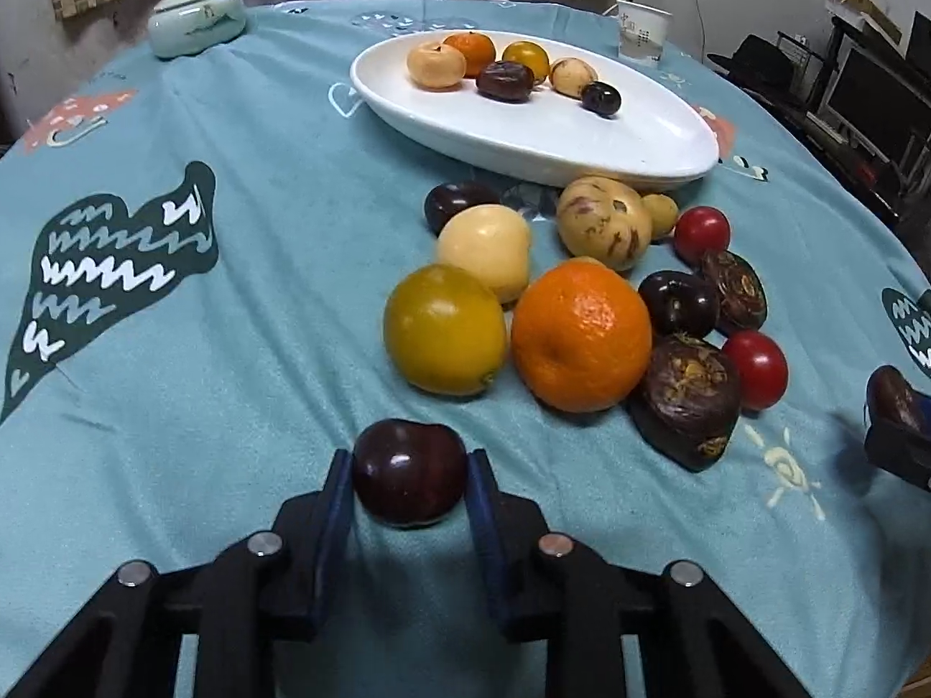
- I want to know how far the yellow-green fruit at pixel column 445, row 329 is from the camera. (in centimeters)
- 12 centimeters, roughly.
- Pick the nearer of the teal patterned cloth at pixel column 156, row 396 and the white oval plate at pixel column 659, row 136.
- The closer one is the teal patterned cloth.
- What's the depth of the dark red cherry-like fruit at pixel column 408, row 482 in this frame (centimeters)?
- I'd say 11 centimeters.
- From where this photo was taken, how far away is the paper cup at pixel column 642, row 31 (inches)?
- 14 inches from the camera.
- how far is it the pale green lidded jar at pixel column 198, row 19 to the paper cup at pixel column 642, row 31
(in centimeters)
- That's roughly 53 centimeters.
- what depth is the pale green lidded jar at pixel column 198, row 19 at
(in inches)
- Close to 15 inches.
